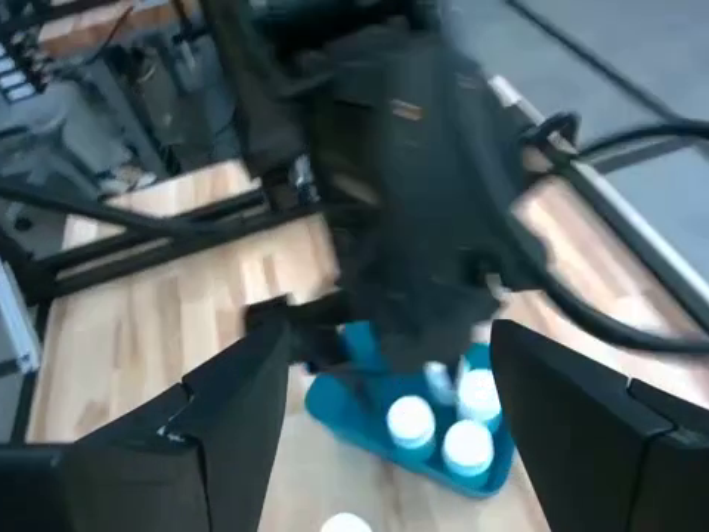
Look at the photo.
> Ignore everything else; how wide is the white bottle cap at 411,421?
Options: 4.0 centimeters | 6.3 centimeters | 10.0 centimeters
4.0 centimeters
